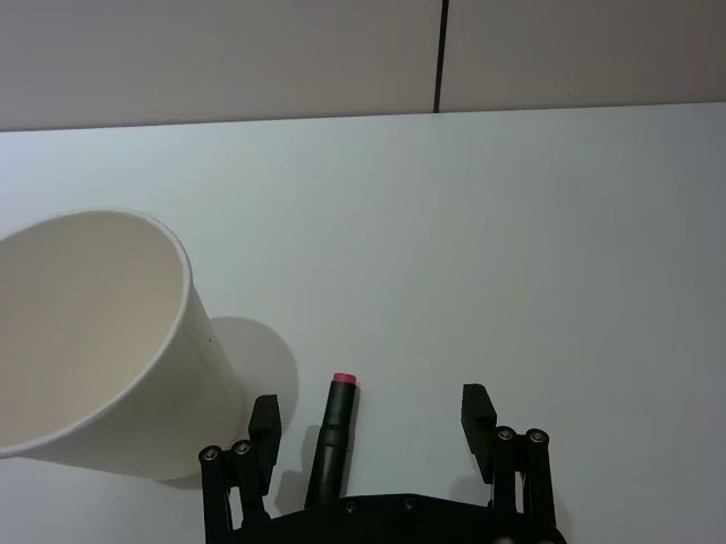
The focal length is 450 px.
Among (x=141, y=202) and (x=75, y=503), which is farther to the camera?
(x=141, y=202)

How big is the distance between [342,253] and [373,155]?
3.71 inches

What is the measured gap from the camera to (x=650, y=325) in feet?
0.885

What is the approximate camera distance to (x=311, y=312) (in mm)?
282

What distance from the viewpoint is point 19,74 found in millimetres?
349

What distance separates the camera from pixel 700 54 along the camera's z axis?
33.2 cm

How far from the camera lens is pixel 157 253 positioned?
177 millimetres

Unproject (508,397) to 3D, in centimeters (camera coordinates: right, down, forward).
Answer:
(8.4, 7.0, 25.1)

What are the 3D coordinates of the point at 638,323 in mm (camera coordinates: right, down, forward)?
(171, 31, 271)

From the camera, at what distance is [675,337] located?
0.266 metres

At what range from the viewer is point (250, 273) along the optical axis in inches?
11.77

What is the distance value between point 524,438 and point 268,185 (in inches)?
10.22

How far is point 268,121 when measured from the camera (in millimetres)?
378

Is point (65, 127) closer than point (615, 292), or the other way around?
point (615, 292)

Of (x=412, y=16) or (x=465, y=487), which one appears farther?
(x=412, y=16)

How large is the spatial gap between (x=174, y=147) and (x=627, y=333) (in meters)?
0.360

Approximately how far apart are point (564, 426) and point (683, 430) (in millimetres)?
64

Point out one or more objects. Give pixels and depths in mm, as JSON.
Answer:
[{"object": "white paper cup", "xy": [91, 341], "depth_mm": 203}]
